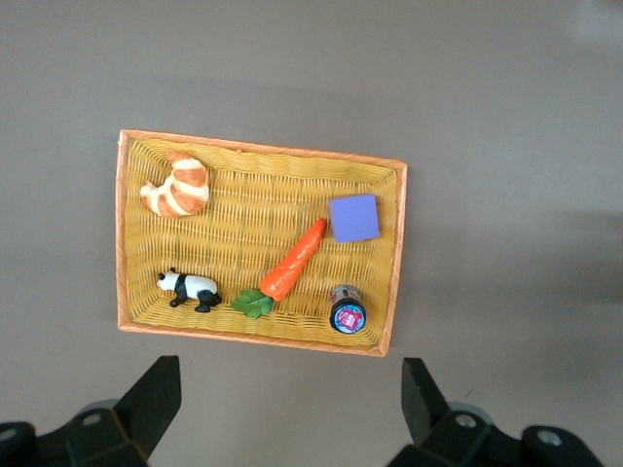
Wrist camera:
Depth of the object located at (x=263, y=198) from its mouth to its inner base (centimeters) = 6
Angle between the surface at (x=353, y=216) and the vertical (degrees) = 89
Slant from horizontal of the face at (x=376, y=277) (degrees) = 65
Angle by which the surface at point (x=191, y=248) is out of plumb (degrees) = 89
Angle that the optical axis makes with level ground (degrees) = 83
